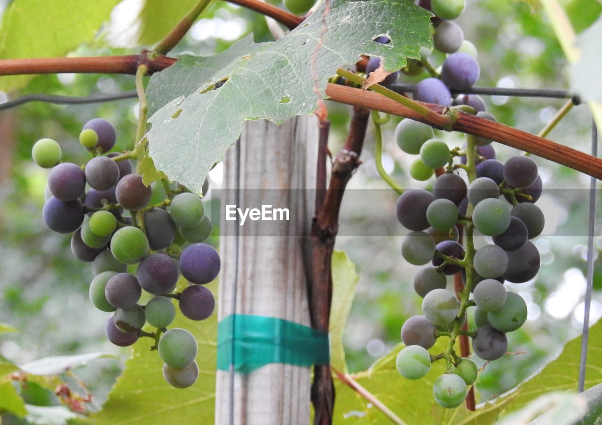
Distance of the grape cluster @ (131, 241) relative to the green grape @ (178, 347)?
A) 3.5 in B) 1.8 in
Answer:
B) 1.8 in
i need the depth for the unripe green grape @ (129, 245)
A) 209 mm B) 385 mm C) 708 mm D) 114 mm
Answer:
B) 385 mm
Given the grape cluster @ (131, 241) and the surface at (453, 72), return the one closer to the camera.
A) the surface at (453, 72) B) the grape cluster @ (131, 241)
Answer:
B) the grape cluster @ (131, 241)
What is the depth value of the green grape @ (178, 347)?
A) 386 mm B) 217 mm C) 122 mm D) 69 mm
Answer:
A) 386 mm
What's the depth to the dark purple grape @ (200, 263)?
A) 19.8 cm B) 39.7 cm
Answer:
B) 39.7 cm
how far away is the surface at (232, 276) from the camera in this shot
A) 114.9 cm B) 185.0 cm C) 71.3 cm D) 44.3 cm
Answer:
D) 44.3 cm
